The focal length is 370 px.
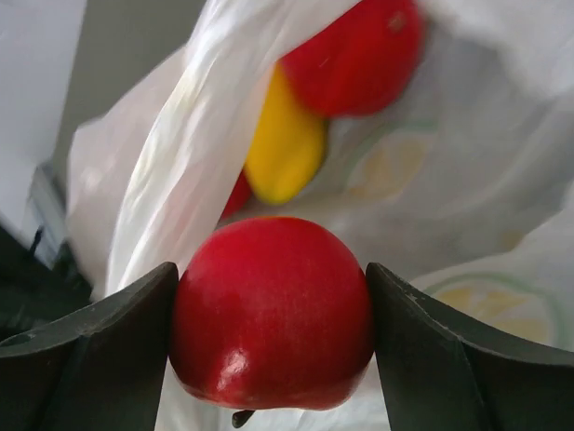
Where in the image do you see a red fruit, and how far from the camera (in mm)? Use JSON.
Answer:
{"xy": [270, 311], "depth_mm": 105}

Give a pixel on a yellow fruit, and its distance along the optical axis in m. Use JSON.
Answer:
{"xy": [282, 143], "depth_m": 0.224}

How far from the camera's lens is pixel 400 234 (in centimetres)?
21.7

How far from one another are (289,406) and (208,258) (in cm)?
5.2

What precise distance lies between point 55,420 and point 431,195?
0.192 metres

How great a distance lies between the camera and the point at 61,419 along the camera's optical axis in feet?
0.209

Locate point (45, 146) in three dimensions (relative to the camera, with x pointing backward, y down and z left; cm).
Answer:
(-67.7, -13.0, 45.5)

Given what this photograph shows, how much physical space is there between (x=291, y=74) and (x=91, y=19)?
1.630 feet

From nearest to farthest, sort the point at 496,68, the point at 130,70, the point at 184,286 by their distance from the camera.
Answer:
the point at 184,286 → the point at 496,68 → the point at 130,70

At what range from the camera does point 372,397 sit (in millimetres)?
194

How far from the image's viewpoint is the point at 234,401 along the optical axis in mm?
100

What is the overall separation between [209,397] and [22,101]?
0.711m

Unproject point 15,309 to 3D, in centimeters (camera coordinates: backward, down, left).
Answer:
(-16.9, 4.5, 12.9)

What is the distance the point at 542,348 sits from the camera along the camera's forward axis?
6.9 cm

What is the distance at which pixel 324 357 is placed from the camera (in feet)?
0.341

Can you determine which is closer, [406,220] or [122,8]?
[406,220]

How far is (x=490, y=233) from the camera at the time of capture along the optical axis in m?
0.184

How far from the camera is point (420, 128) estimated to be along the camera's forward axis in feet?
0.678

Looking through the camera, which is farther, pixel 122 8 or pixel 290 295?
pixel 122 8
